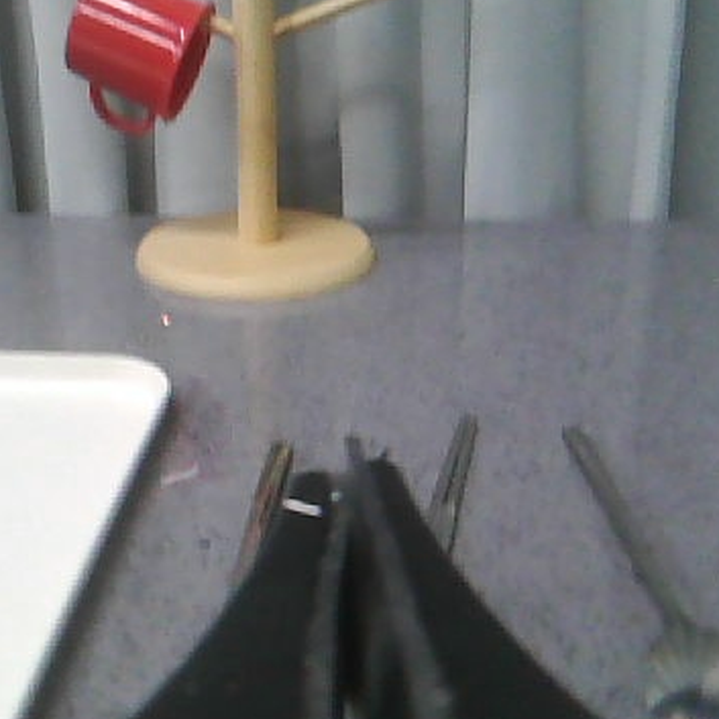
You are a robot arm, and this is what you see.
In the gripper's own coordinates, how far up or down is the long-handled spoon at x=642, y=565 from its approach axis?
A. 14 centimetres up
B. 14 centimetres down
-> B
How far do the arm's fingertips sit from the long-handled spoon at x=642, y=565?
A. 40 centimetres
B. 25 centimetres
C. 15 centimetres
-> B
